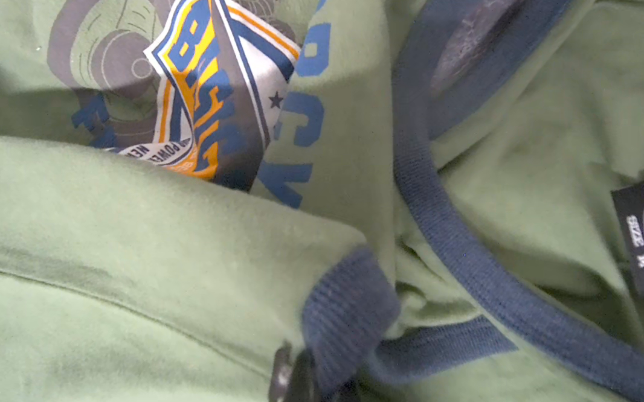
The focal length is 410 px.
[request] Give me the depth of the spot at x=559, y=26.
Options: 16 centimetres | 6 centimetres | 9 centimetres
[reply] 16 centimetres
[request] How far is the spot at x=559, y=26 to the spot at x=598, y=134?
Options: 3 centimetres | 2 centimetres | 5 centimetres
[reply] 5 centimetres
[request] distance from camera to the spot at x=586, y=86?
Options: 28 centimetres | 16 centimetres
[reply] 16 centimetres
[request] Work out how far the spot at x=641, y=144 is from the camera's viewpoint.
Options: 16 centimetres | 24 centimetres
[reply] 16 centimetres
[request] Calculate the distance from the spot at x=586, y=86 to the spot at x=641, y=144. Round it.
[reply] 3 centimetres
